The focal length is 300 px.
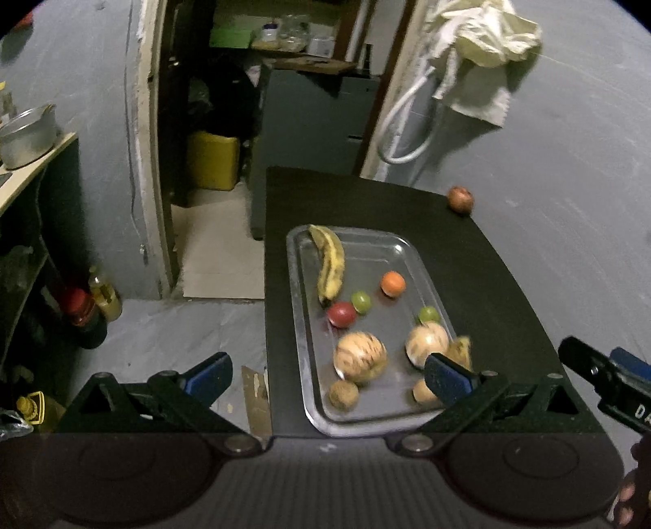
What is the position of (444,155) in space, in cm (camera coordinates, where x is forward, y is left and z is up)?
(76.9, -32.8, 36.6)

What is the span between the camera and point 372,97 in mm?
1117

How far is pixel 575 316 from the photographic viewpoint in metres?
0.40

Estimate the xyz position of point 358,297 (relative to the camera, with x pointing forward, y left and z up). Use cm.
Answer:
(37.4, -3.5, -1.8)

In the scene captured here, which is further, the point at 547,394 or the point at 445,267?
the point at 445,267

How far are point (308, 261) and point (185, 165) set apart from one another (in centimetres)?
144.6

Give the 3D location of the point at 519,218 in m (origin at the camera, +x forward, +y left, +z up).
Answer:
(0.530, -0.393, 0.135)

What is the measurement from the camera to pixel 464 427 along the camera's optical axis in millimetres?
64

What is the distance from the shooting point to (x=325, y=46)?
151.4cm

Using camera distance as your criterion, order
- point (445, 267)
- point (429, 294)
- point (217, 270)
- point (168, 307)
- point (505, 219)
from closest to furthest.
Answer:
point (429, 294), point (445, 267), point (505, 219), point (168, 307), point (217, 270)

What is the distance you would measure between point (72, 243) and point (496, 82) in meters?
1.41

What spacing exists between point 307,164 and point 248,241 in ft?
1.70

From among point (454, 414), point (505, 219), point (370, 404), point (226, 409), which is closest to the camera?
point (454, 414)

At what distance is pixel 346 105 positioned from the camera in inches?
43.87

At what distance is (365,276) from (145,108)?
77.2cm

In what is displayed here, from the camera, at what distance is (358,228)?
1.689 feet

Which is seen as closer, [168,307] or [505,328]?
[505,328]

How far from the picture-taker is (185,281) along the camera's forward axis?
1268 mm

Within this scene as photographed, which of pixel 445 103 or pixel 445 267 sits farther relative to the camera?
pixel 445 103

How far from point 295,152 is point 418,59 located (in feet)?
2.31

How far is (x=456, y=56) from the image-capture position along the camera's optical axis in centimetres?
48.6

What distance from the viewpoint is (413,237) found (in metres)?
0.54

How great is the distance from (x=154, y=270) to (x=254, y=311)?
46.1 cm
